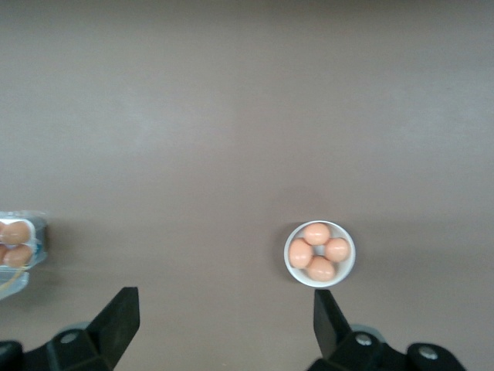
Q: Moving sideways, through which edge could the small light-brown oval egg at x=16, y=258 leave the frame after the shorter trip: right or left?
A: left
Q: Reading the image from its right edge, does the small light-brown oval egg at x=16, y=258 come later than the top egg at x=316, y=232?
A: yes
